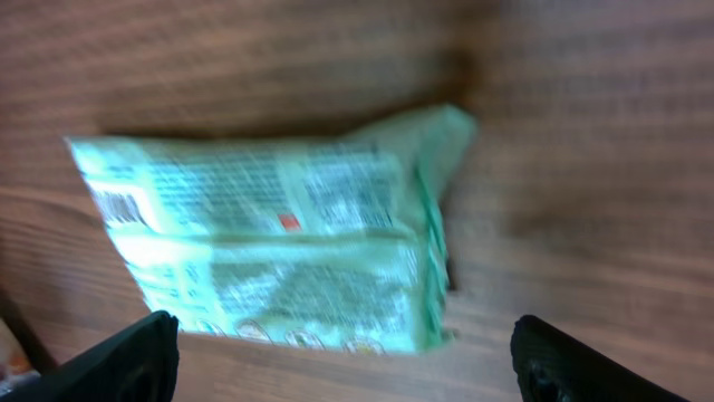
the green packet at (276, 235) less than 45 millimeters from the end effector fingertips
Yes.
